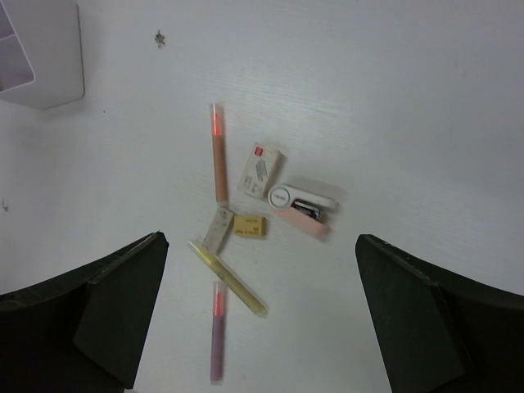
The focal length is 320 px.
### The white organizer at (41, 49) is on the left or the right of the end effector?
left

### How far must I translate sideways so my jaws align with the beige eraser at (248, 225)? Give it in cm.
left 1.2cm

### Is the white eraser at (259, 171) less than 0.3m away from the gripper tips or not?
yes

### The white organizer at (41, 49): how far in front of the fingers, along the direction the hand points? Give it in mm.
about 303mm

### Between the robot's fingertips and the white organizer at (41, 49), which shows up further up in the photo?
the white organizer at (41, 49)

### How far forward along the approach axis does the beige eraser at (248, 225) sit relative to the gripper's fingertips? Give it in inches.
about 4.8in

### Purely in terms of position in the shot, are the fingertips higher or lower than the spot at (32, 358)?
higher

